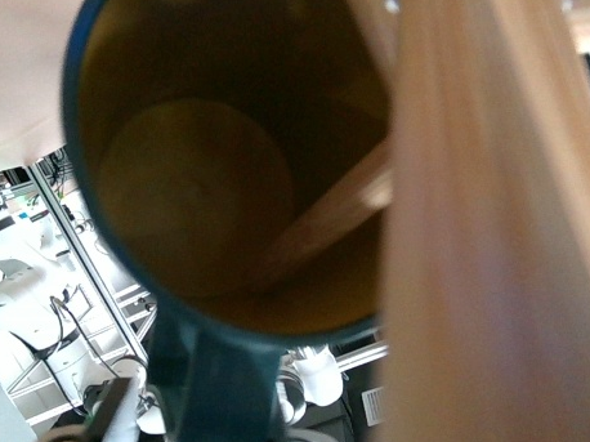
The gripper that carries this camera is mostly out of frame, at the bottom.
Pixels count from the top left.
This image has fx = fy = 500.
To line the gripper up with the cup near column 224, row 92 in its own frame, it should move 0.4 inches to the right and 4.3 inches up.
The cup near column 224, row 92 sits 4.3 inches from the gripper's fingertips.
